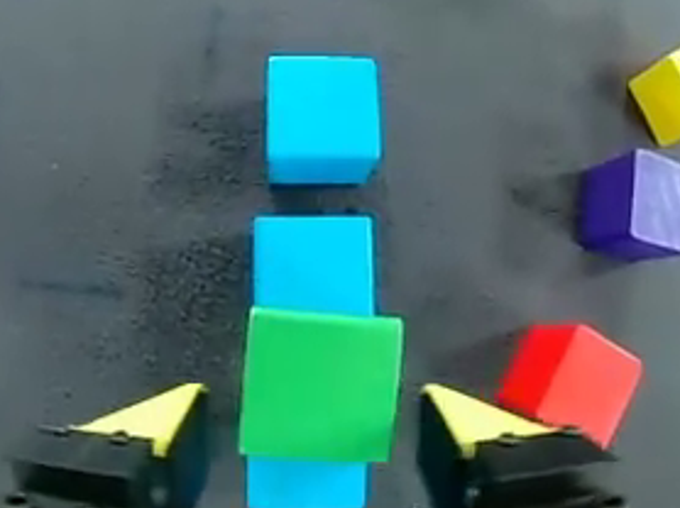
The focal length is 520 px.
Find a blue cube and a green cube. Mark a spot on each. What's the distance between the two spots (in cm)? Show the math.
Blue cube: pixel (324, 101), depth: about 13.8 cm
Green cube: pixel (319, 401), depth: about 9.4 cm
Offset in the image plane: about 6.6 cm
Depth offset = 13.8 - 9.4 = 4.4 cm
Distance = sqrt(offset in the image plane^2 + depth offset^2) = sqrt(6.6^2 + 4.4^2) = 7.9 cm
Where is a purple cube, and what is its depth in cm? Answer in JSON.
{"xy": [639, 199], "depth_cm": 13.9}
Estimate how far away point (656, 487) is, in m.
0.15
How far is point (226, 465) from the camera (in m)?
0.14
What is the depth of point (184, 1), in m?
0.17
